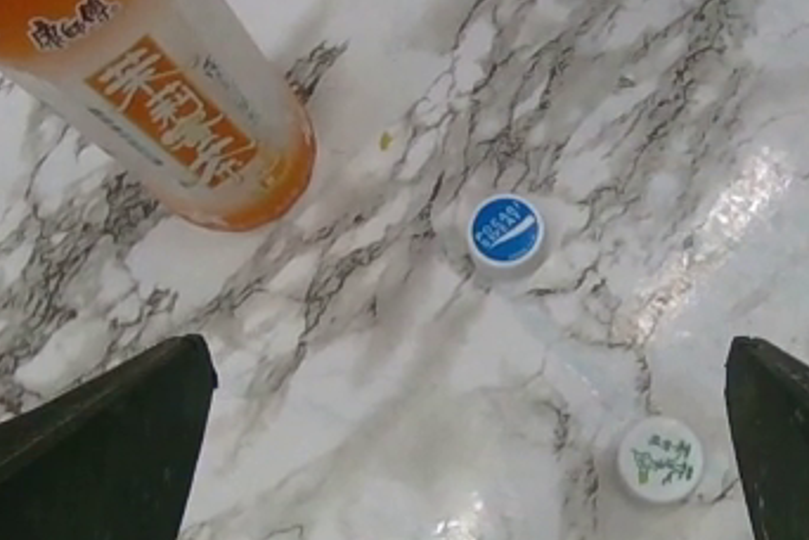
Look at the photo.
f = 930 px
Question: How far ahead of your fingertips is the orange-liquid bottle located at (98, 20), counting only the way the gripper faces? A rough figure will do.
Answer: 10 centimeters

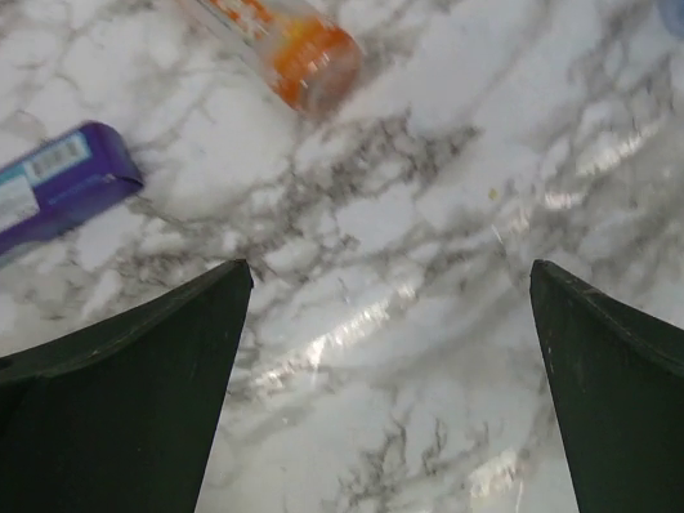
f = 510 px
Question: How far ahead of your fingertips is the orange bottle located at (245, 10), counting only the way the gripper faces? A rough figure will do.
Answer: 24 centimeters

